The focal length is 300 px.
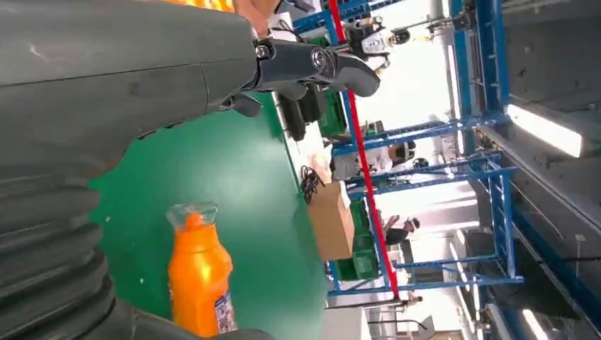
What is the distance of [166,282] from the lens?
0.38 metres

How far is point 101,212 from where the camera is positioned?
1.041ft

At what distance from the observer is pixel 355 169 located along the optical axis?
2.79 metres

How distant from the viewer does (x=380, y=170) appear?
288.0 cm

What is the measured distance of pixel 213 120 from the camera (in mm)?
574

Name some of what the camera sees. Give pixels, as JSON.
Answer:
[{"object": "bottle", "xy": [198, 277]}]
